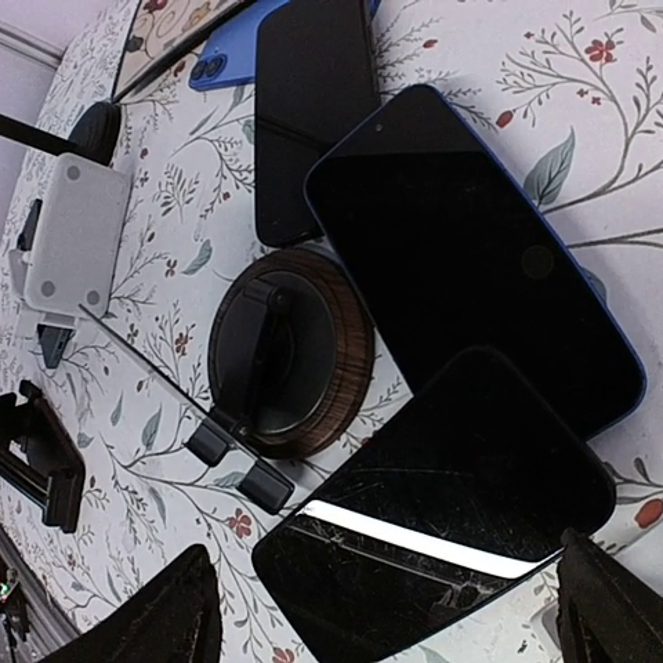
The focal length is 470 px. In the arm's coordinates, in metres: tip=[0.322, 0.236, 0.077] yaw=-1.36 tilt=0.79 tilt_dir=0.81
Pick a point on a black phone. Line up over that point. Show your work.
Black phone: at (457, 500)
Going straight down, the gripper lands at: (474, 518)
Error right in the image ≈ -0.005 m
Error up in the image ≈ 0.006 m
Image right, in the arm's axes = (cos(yaw), sin(yaw)) = (cos(-1.36), sin(-1.36)) = (0.209, -0.978)
Image up, in the arm's axes = (-sin(yaw), cos(yaw)) = (0.978, 0.209)
Move = error right * image right + error up * image up = -0.005 * (0.209, -0.978) + 0.006 * (0.978, 0.209) = (0.005, 0.006) m
New position = tip + move = (0.322, 0.236) + (0.005, 0.006) = (0.327, 0.242) m
Distance to move = sqrt(0.005^2 + 0.006^2) = 0.008 m
Lined up to begin with (within 0.02 m)? 0.008 < 0.02, so yes
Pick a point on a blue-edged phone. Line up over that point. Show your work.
Blue-edged phone: at (228, 61)
Going straight down, the gripper lands at: (474, 518)
Error right in the image ≈ -0.143 m
Error up in the image ≈ 0.256 m
Image right, in the arm's axes = (cos(yaw), sin(yaw)) = (cos(-1.36), sin(-1.36)) = (0.209, -0.978)
Image up, in the arm's axes = (-sin(yaw), cos(yaw)) = (0.978, 0.209)
Move = error right * image right + error up * image up = -0.143 * (0.209, -0.978) + 0.256 * (0.978, 0.209) = (0.220, 0.193) m
New position = tip + move = (0.322, 0.236) + (0.220, 0.193) = (0.542, 0.429) m
Distance to move = sqrt(0.220^2 + 0.193^2) = 0.293 m
Lined up to begin with (within 0.02 m)? 0.293 >= 0.02, so no
